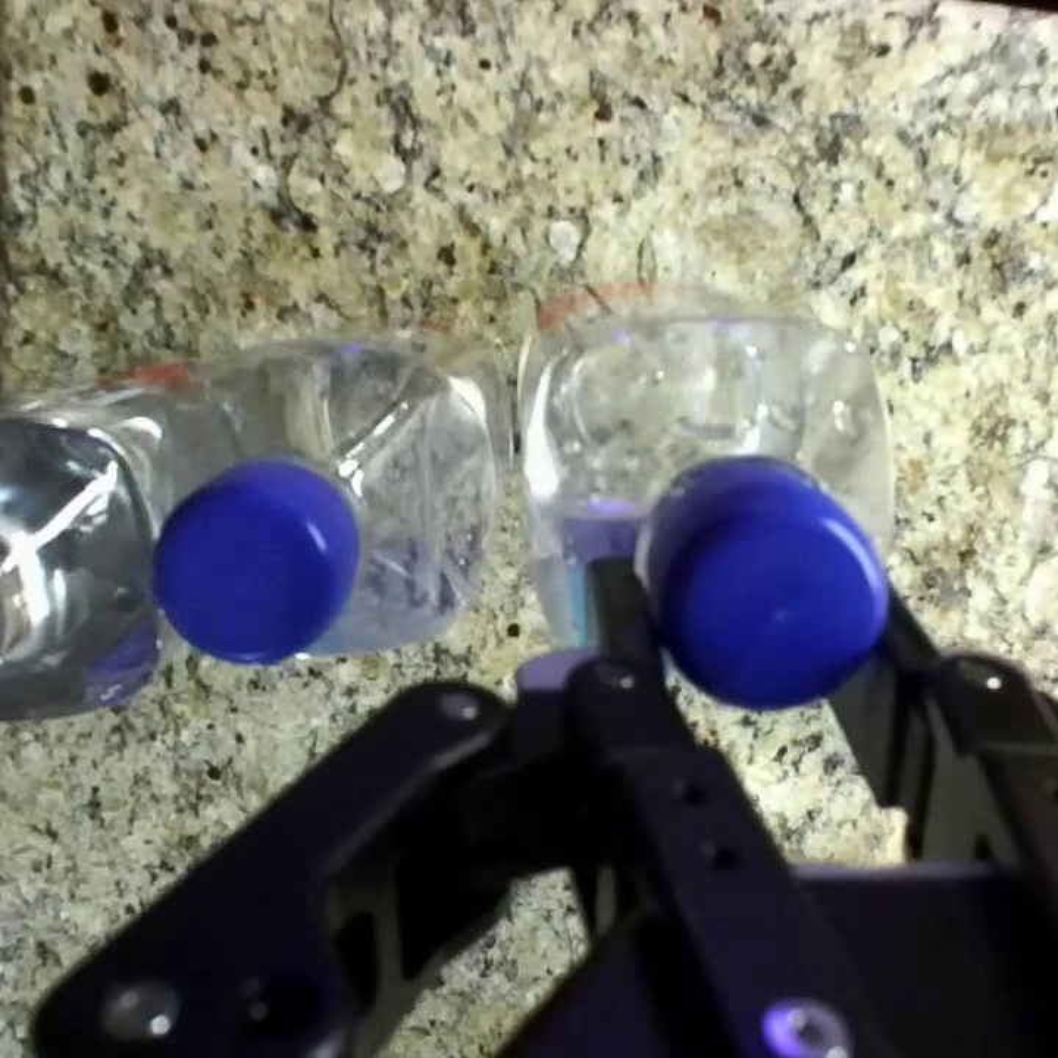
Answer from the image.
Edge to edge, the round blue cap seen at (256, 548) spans 3.0cm.
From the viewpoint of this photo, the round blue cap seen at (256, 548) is 16.3cm away.
